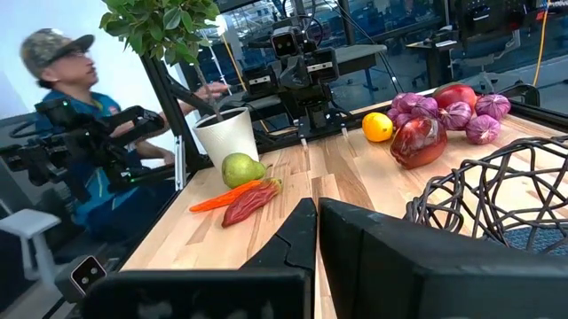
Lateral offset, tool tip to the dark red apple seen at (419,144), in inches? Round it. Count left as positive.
-8

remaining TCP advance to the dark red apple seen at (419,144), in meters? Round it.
0.34

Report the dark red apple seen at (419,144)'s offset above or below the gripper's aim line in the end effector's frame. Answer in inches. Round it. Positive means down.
3

